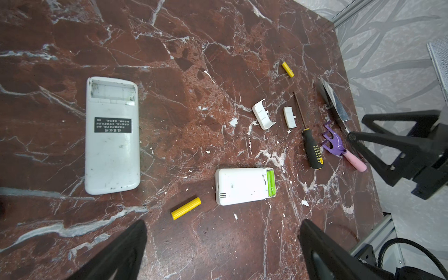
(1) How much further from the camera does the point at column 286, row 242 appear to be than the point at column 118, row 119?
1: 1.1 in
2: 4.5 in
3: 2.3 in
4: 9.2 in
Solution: 2
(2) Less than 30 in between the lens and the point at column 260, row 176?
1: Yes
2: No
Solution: 1
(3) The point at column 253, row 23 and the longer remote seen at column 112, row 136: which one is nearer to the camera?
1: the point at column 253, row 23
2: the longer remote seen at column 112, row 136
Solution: 2
